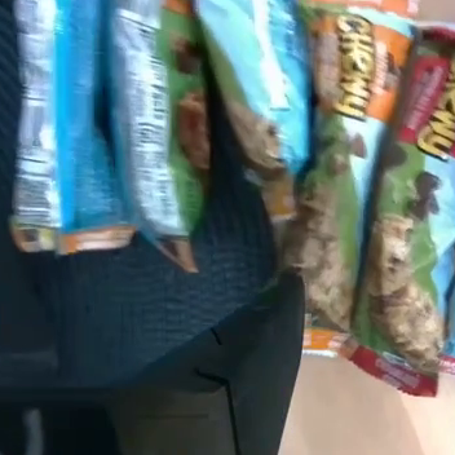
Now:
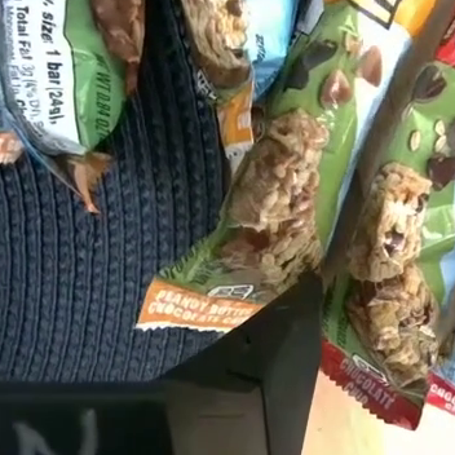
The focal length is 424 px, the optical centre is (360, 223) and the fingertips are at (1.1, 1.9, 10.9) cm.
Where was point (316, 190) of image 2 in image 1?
[338, 234]
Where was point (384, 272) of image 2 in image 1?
[391, 287]
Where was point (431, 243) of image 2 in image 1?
[420, 261]
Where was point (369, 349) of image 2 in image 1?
[393, 345]
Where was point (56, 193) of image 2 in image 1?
[159, 263]
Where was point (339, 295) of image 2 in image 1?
[365, 309]
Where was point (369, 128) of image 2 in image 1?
[367, 185]
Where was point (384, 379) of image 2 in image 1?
[407, 364]
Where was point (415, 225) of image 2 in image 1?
[407, 251]
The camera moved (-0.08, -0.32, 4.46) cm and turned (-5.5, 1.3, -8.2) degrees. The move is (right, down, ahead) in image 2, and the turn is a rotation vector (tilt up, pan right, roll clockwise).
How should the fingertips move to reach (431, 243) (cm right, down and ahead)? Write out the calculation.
Same point in image 1: (420, 261)
Lens distortion: small
Without the rotation = (420, 261) rotated by (5.5, -1.3, 8.2) degrees = (407, 228)
Parallax in x = 407 - 431 = -24 px
Pixels from centre = 407 - 360 = 47 px
Depth = (focal length × move right - pixels from centre × move ahead) / parallax = (424 × (-0.08) - 47 × 4.46) / (-24) = (-33.92 - 209.62) / (-24) = -243.54 / (-24) = 10.1 cm
Right of the camera = (x - centre x) × depth / focal length = (431 - 360) × 10.1 / 424 = 1.7 cm
Down from the camera = (y - centre y) × depth / focal length = (243 - 223) × 10.1 / 424 = 0.5 cm
Offset = (right, down, depth) - fingertips = (1.7, 0.5, 10.1) - (1.1, 1.9, 10.9) = (0.6, -1.4, -0.8) cm
If I closed now, would that point be between the fingertips? maybe
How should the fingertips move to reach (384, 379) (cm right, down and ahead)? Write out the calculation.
Same point in image 1: (407, 364)
Lens distortion: small
Without the rotation = (407, 364) rotated by (5.5, -1.3, 8.2) degrees = (379, 324)
Parallax in y = 324 - 379 = -55 px
Pixels from centre = 324 - 223 = 101 px
Depth = (focal length × move down - pixels from centre × move ahead) / parallax = (424 × (-0.32) - 101 × 4.46) / (-55) = (-135.68 - 450.46) / (-55) = -586.14 / (-55) = 10.7 cm
Right of the camera = (x - centre x) × depth / focal length = (384 - 360) × 10.7 / 424 = 0.6 cm
Down from the camera = (y - centre y) × depth / focal length = (379 - 223) × 10.7 / 424 = 3.9 cm
Offset = (right, down, depth) - fingertips = (0.6, 3.9, 10.7) - (1.1, 1.9, 10.9) = (-0.5, 2.0, -0.2) cm
If I closed now, would that point be between the fingertips? no
